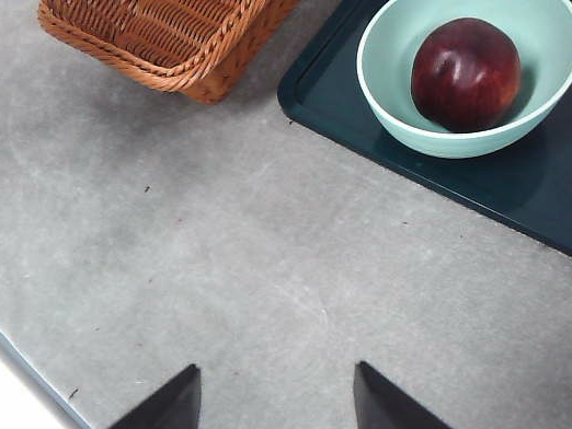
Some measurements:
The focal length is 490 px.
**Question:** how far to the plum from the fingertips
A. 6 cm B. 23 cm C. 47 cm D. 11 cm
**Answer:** B

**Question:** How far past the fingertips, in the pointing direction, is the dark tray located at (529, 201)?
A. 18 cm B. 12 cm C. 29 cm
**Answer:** A

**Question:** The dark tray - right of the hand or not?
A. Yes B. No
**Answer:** A

